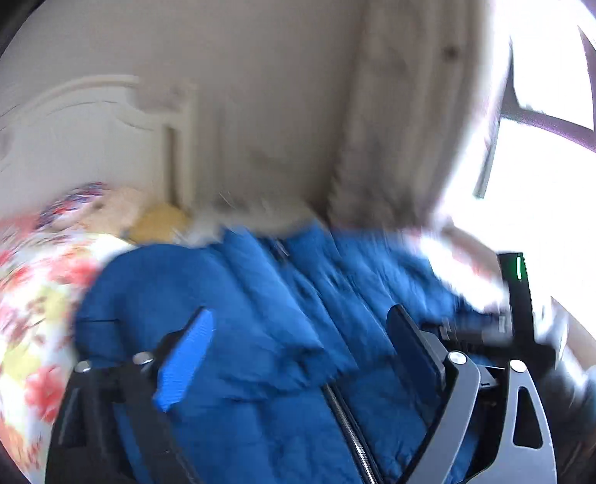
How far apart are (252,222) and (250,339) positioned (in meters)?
0.715

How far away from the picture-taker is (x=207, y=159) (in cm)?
94.5

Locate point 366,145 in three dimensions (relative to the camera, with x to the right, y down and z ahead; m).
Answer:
(0.260, -0.366, 0.825)

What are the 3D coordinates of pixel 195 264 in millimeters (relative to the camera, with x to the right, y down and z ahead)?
(-135, 30, 293)

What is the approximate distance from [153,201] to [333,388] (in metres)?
1.066

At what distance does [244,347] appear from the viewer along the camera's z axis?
0.648 feet

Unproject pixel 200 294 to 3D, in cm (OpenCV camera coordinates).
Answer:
(-10.8, 5.8, 24.6)

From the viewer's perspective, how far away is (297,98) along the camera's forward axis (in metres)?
0.934

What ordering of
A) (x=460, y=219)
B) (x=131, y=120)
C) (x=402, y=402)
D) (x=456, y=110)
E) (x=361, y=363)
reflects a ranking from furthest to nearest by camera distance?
(x=131, y=120) → (x=460, y=219) → (x=456, y=110) → (x=361, y=363) → (x=402, y=402)

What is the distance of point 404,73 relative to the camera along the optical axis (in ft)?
2.186

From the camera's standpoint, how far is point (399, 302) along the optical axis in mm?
284

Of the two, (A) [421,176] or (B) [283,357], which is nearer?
(B) [283,357]

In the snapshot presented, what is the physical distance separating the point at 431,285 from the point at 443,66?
2.066ft

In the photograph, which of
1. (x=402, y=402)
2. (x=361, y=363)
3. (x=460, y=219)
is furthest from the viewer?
(x=460, y=219)

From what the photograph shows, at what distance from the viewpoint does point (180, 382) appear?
7.2 cm

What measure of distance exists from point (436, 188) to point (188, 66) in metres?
1.044

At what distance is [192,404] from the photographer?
141 millimetres

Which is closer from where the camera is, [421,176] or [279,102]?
[421,176]

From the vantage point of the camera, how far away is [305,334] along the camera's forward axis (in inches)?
8.60

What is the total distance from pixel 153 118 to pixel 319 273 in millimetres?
968

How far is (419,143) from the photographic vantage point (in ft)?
2.048

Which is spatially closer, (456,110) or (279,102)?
(456,110)

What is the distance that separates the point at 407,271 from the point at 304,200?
2.846 feet
